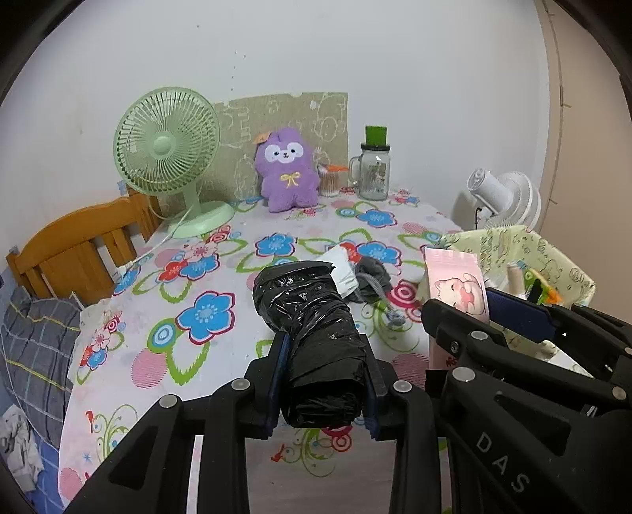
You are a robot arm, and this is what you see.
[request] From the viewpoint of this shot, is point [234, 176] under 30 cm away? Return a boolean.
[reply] False
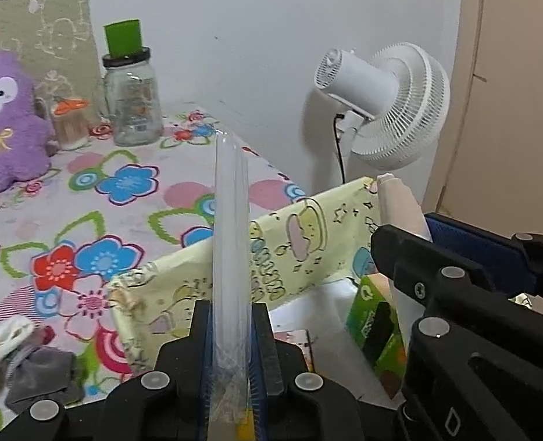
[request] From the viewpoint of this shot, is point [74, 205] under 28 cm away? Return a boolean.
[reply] False
